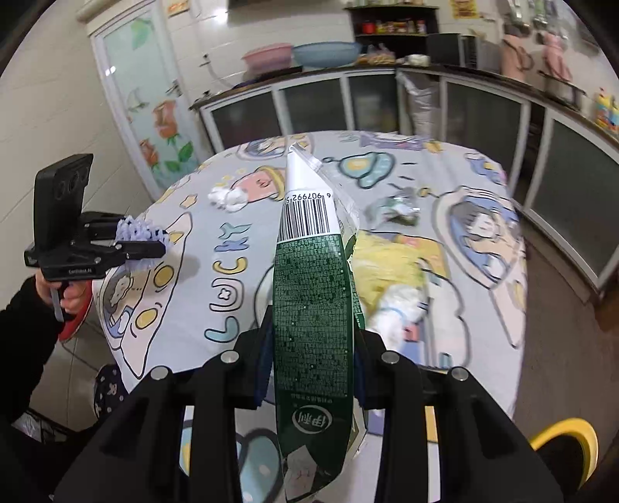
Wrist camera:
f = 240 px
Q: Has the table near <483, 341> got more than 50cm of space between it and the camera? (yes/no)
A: no
